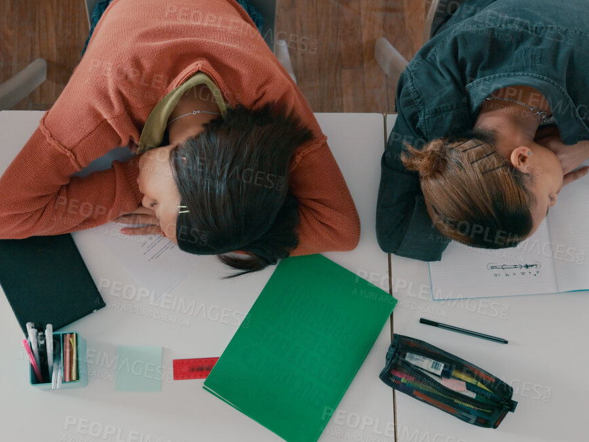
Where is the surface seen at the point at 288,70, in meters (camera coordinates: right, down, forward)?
(-0.02, -0.45, 2.31)

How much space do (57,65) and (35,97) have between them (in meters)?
0.13

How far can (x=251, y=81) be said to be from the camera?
1.43 meters

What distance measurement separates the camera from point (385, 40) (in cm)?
242

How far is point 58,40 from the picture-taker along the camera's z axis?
7.90 feet

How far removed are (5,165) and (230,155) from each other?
0.59 metres

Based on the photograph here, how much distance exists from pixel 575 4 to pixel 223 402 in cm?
103

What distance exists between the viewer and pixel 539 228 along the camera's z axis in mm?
1622

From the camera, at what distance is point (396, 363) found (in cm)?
153

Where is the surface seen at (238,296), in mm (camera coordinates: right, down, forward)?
(-114, 150, 1557)

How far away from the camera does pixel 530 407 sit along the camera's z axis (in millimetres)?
1568

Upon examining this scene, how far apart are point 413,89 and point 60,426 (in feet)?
3.12

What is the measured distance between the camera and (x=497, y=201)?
137cm

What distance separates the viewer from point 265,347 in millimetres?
1532

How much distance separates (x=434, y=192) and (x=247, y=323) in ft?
1.45

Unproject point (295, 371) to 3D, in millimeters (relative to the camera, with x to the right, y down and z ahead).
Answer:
(-1, 290, 1524)

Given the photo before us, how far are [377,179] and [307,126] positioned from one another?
0.82 feet

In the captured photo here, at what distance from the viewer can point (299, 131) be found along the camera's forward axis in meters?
1.42
